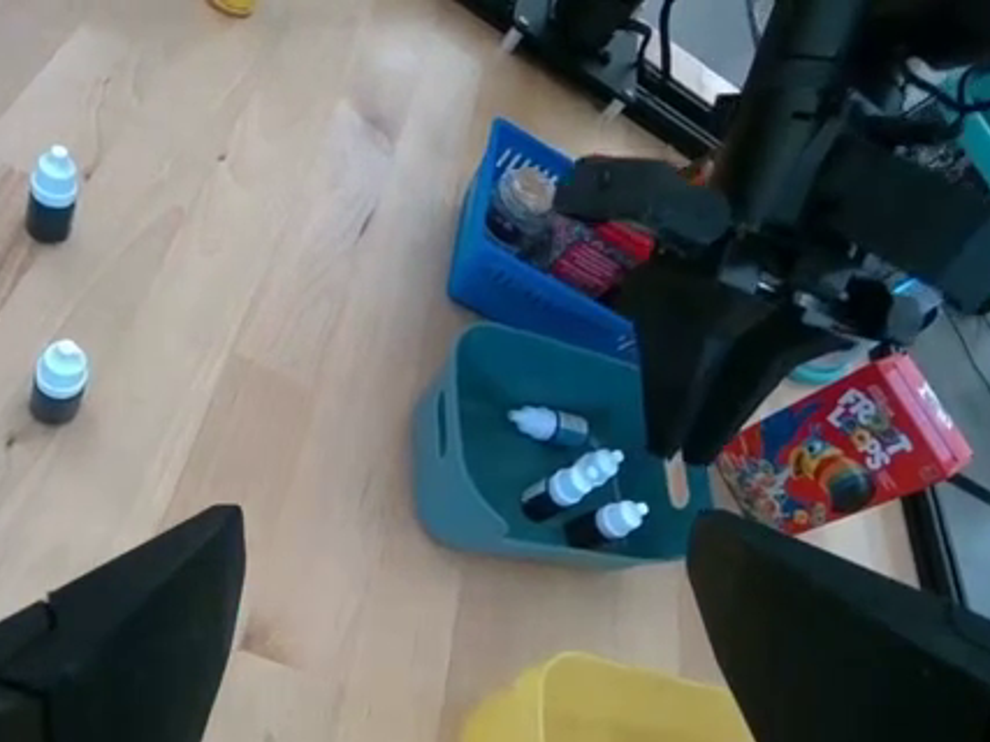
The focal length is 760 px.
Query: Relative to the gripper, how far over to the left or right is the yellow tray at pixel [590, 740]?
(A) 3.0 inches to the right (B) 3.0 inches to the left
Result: (A)
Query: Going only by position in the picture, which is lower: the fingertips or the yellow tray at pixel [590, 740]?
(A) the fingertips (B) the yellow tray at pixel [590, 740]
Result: (B)
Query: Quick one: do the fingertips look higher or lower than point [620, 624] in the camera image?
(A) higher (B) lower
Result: (A)
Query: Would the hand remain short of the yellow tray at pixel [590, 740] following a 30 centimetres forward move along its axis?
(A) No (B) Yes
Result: (A)
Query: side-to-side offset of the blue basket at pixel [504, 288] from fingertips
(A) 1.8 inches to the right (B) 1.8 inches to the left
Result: (A)
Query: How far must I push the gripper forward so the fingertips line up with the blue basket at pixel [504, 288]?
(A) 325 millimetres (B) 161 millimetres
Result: (A)
